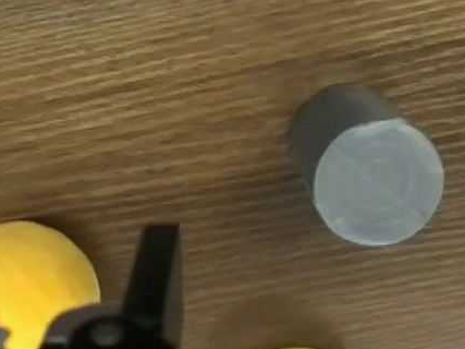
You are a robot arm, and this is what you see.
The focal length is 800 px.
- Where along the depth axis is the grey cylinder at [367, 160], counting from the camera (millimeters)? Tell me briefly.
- From where the picture was taken, the grey cylinder at [367, 160] is about 253 mm away.
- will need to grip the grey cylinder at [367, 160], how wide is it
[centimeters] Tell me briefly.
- The grey cylinder at [367, 160] is approximately 4.1 cm in width.
